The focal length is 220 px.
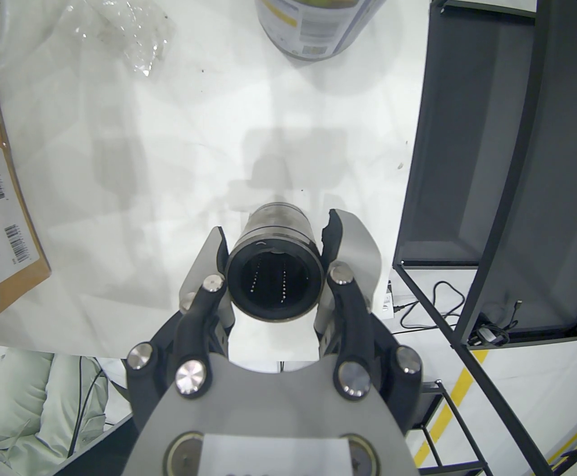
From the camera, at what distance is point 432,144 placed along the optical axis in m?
0.657

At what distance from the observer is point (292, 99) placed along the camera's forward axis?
0.131 meters

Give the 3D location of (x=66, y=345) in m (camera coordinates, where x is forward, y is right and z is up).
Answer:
(0.249, -0.269, -0.144)

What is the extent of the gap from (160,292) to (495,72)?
100.3 cm

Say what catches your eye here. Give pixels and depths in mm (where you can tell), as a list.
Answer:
- white table (135, 181): 160 mm
- short metal cylinder (274, 266)
- black rack (473, 135): 631 mm
- can (310, 22): 79 mm

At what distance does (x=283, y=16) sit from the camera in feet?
0.266

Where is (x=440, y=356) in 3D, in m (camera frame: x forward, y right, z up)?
(1.047, 0.830, -0.652)

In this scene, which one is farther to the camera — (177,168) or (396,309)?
(396,309)

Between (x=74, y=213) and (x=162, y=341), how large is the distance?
0.172 m

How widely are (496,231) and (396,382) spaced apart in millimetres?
479

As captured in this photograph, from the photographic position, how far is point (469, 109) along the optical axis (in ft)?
1.991

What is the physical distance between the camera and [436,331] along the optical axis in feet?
3.232

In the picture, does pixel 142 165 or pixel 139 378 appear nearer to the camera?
pixel 139 378

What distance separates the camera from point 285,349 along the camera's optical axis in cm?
23.0

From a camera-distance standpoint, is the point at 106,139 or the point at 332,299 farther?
the point at 106,139

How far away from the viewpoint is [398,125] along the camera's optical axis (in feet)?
0.436

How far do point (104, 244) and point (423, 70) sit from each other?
0.897 feet

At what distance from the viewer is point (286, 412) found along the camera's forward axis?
52mm
